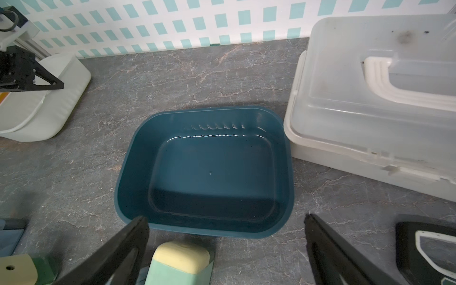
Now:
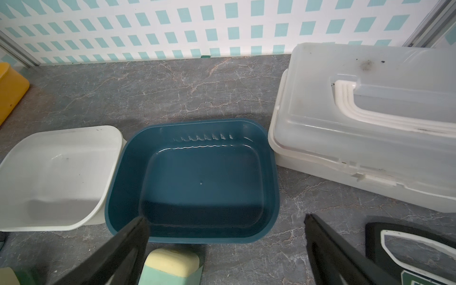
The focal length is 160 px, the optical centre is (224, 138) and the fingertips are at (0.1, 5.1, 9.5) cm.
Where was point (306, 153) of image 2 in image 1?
[328, 143]
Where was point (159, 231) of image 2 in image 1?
[168, 219]
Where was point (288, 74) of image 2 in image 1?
[308, 54]
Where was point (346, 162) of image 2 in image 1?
[377, 152]
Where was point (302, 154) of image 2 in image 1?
[323, 143]
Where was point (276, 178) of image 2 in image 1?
[292, 170]
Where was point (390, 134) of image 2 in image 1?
[439, 116]
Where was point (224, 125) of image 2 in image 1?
[236, 113]
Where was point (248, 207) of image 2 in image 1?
[260, 200]
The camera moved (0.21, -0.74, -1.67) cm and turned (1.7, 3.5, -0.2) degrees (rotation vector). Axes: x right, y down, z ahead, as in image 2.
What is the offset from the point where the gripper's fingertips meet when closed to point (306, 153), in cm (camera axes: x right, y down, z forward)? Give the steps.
Same point in image 1: (328, 143)
Lens distortion: small
Without the rotation = (328, 143) rotated by (-1.7, -3.5, 0.2) degrees = (315, 148)
Parallax in x = 315 - 306 = 9 px, too small to triangulate
Depth ~ 20.9 cm
Right of the camera = (x - centre x) * depth / focal length = (306 - 224) * 20.9 / 160 = 10.7 cm
Down from the camera = (y - centre y) * depth / focal length = (153 - 138) * 20.9 / 160 = 2.0 cm
Offset = (right, down, depth) - fingertips = (10.7, 2.0, 20.9) - (0.1, 5.1, 9.5) = (10.6, -3.1, 11.4) cm
Is that point where the fingertips would close? no
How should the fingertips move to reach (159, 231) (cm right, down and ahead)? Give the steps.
Same point in image 1: (168, 219)
Lens distortion: small
Without the rotation = (168, 219) rotated by (-1.7, -3.5, 0.2) degrees = (155, 227)
Parallax in x = 155 - 159 = -4 px, too small to triangulate
Depth ~ 25.2 cm
Right of the camera ~ -10.3 cm
Down from the camera ~ 13.7 cm
Offset = (right, down, depth) - fingertips = (-10.3, 13.7, 25.2) - (0.1, 5.1, 9.5) = (-10.4, 8.6, 15.7) cm
Is that point where the fingertips would close? no
